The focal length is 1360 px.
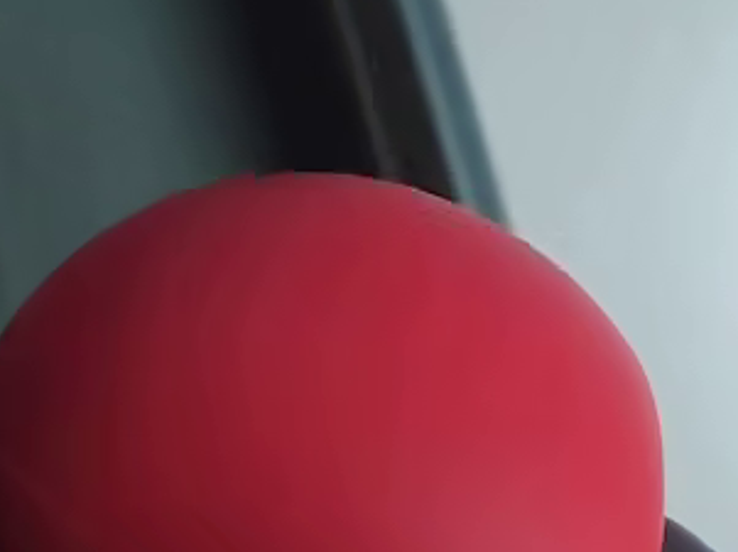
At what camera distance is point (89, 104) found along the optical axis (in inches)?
11.32

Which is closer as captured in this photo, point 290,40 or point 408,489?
point 408,489

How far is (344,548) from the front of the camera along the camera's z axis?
0.318ft

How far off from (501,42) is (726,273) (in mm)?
72

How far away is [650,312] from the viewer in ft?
0.966

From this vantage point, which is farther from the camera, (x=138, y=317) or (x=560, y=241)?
(x=560, y=241)

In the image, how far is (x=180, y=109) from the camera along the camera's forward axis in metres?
0.287

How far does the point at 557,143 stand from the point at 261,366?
0.204 meters

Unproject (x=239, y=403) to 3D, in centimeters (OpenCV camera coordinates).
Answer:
(-1.0, 1.0, 10.1)

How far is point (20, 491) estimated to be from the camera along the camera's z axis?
0.342 ft

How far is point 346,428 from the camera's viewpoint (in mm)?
100

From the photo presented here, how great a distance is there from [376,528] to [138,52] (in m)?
0.206

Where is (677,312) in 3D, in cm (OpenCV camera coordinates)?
(6.8, 0.8, 29.4)

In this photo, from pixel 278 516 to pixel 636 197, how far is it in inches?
8.31

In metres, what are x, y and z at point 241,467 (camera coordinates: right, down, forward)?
(-0.010, 0.014, 0.099)

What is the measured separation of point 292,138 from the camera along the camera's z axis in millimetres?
286

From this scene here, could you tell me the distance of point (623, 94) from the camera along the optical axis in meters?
0.296

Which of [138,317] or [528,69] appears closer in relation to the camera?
[138,317]

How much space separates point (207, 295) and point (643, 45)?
0.210 metres

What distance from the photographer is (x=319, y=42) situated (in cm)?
28.0

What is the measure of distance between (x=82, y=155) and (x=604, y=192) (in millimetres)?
116
